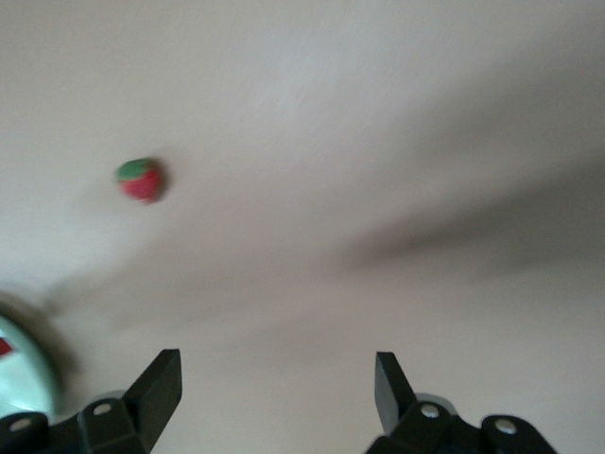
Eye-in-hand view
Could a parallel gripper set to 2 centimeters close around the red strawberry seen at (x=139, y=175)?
no

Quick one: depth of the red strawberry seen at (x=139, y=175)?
about 281 millimeters

